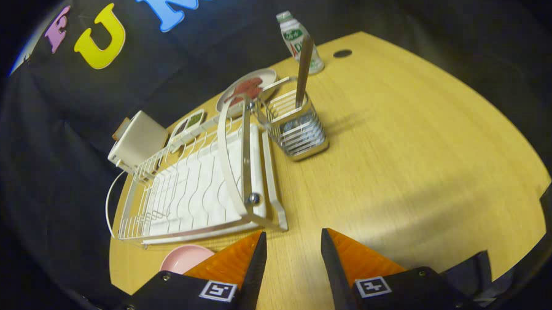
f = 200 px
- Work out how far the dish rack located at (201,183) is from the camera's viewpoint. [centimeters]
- 39.4 cm.
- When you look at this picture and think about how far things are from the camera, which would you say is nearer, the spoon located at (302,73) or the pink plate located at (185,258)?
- The spoon.
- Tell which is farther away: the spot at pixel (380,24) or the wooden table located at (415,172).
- The spot at pixel (380,24).
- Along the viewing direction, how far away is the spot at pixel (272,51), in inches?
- 24.5 in.
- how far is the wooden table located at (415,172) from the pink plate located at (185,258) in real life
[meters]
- 0.393 m.
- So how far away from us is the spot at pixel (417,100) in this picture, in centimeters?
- 26.2 cm.
